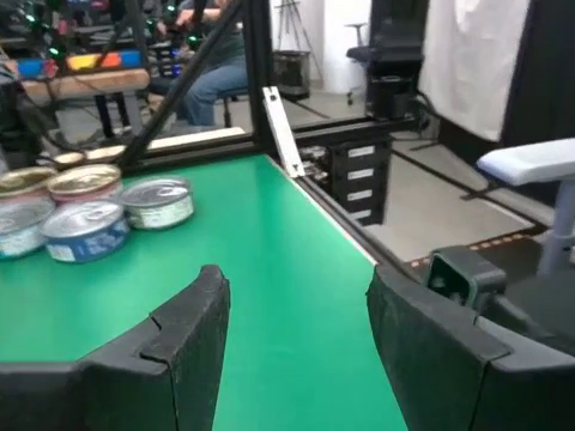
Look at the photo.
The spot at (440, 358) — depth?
0.07 m

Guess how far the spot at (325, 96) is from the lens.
4.15 m

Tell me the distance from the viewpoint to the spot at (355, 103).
3.80 m

